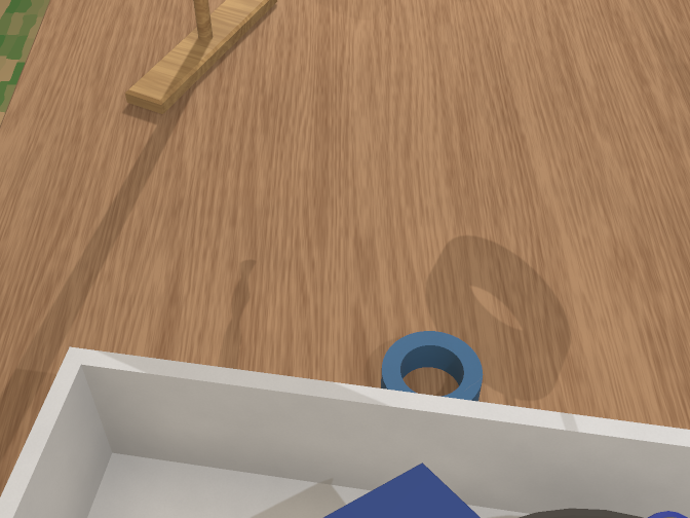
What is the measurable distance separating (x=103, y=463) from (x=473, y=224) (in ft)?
0.845

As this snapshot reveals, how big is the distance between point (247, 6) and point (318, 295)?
0.288 metres

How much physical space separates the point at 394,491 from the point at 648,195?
319mm

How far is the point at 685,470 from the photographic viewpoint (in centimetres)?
37.9

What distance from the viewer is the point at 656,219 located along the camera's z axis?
1.842ft

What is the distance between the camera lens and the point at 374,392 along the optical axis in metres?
0.384

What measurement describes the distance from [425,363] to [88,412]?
6.84 inches

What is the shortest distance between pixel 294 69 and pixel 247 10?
70 mm

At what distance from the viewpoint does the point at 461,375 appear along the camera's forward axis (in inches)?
18.44

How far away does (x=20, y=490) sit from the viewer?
35.3cm

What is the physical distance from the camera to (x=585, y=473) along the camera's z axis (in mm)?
392

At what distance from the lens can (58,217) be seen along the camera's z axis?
0.563m

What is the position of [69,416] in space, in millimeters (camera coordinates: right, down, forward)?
(-117, 67, 388)

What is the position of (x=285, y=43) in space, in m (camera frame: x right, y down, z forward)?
(-0.044, -0.162, 0.690)

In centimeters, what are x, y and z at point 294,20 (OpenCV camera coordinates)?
(-3.9, -18.5, 71.2)

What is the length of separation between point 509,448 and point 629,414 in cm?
10.8

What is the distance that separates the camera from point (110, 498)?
16.94 inches

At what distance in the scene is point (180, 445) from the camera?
43.1cm
